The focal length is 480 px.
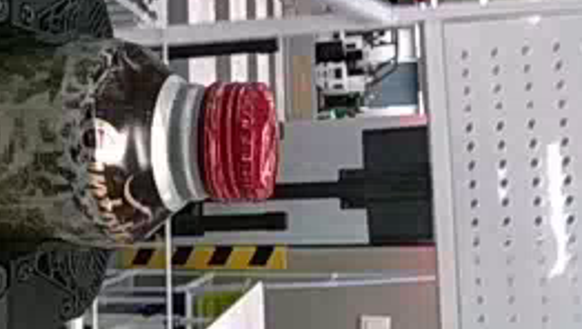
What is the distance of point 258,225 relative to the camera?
1658 mm

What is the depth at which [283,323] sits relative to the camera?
83.91 inches

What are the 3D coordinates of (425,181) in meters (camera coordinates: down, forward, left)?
(0.043, 1.295, -0.358)

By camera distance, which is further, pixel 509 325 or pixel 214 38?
pixel 214 38

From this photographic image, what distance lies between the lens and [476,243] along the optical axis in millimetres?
410

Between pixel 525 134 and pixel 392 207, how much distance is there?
3.175 ft

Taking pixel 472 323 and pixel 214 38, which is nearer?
pixel 472 323

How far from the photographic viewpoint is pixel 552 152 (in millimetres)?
398

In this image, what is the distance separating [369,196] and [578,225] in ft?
3.03

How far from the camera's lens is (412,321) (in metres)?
2.00

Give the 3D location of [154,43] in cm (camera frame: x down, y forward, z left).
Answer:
(-11.8, 46.2, 13.3)

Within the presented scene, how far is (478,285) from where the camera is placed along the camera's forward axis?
16.03 inches

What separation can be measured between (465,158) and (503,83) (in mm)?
72

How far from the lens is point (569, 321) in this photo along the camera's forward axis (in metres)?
0.40

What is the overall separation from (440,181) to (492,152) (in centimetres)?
4.9

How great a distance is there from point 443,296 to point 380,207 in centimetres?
95.5

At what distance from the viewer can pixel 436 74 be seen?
41.5 cm

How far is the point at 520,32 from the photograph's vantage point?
0.41 meters

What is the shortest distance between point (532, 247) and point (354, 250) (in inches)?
67.22

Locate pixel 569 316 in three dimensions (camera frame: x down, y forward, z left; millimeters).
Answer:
(123, 396, -226)
